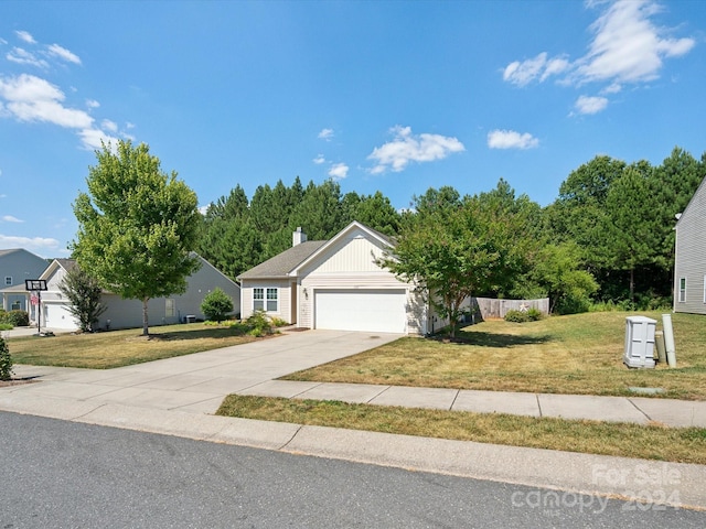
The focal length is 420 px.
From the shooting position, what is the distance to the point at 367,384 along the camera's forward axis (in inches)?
338

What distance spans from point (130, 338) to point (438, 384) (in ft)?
54.9

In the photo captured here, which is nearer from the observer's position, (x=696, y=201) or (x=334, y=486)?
(x=334, y=486)

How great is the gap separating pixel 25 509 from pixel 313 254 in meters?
17.6

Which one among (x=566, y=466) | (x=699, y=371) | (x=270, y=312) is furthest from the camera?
(x=270, y=312)

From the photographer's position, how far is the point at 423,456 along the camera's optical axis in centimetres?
492

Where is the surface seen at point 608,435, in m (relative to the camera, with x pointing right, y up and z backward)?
(3.11, -2.09, -5.14)

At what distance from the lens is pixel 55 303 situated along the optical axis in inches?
1135

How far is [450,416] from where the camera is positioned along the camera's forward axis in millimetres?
6180

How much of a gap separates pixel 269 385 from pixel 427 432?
420 centimetres

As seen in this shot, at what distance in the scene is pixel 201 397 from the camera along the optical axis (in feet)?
26.1

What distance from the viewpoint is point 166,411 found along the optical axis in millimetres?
7078

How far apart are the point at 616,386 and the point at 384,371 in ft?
15.3

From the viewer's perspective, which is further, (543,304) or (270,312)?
(543,304)

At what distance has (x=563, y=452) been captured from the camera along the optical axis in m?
4.79

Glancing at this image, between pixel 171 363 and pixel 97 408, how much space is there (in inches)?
197

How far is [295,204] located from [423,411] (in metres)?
48.9

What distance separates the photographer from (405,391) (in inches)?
307

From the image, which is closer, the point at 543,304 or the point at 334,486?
the point at 334,486

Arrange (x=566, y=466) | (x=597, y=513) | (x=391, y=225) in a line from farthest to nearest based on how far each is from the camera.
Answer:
(x=391, y=225) > (x=566, y=466) > (x=597, y=513)

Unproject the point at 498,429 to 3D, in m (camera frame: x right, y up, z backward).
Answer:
(1.91, -2.17, -5.55)

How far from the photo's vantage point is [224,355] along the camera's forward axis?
1374cm

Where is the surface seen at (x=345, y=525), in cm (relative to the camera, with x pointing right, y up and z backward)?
(-6, -220, -356)
